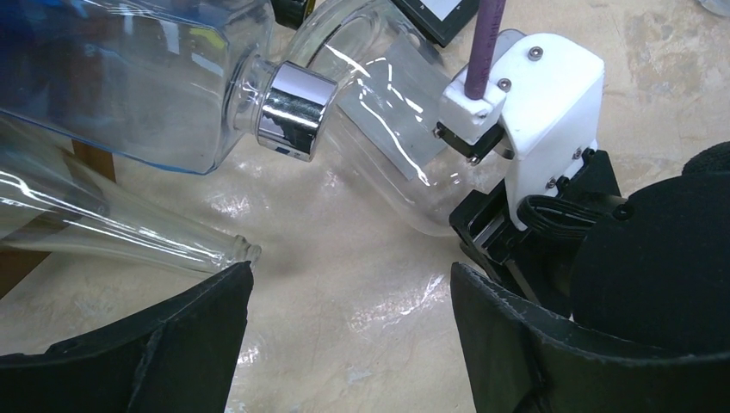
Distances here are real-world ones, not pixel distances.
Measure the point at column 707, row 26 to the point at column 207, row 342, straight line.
47.8 cm
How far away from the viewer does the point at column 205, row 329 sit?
10.5 cm
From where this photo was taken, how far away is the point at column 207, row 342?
10.6 cm
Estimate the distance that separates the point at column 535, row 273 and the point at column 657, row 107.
26.7 cm
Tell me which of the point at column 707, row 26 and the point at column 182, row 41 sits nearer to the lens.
the point at column 182, row 41
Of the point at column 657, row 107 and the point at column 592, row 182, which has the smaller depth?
the point at column 592, row 182
